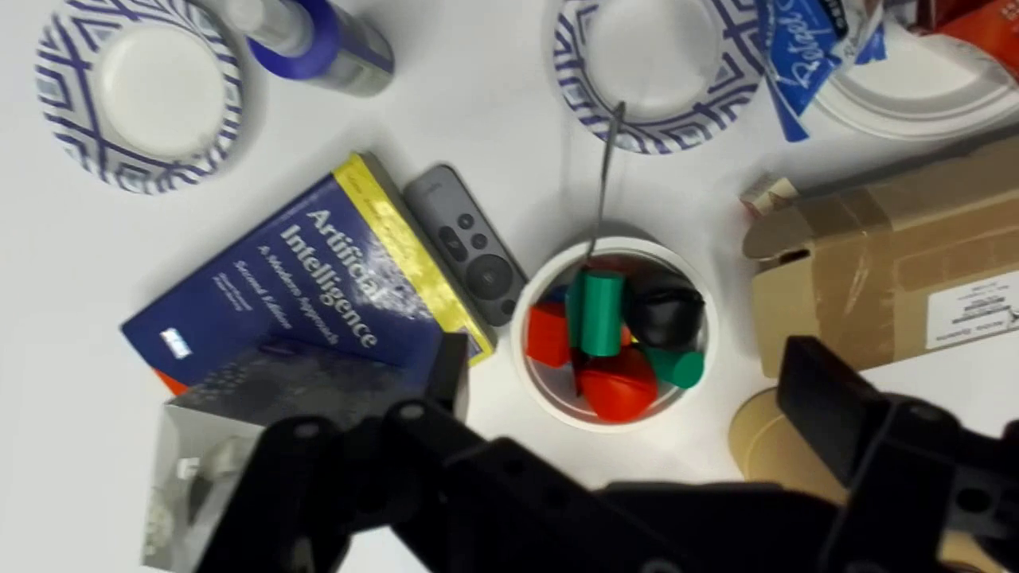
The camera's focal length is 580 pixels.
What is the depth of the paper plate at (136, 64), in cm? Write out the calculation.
Real span ≈ 15.2 cm
Opposite edges: (38, 97), (240, 97)
Span in the image = 240 - 38 = 202 px
Distance from the camera = focal length · real span / span in the image = 580 · 15.2 / 202 = 43.6 cm
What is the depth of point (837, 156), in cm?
45.8
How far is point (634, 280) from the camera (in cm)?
42.1
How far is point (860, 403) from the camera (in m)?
0.125
